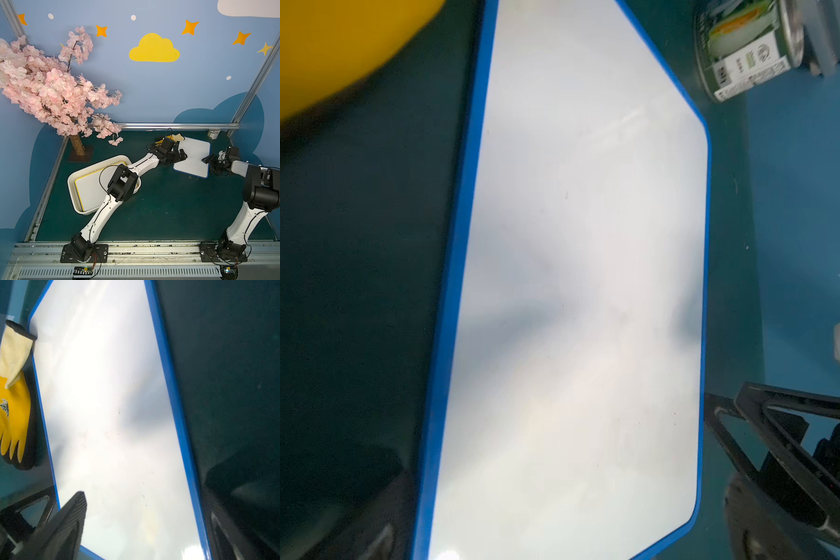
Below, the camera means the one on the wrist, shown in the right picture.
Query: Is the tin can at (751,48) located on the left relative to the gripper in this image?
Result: no
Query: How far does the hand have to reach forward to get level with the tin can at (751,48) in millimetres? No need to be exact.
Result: 230 mm
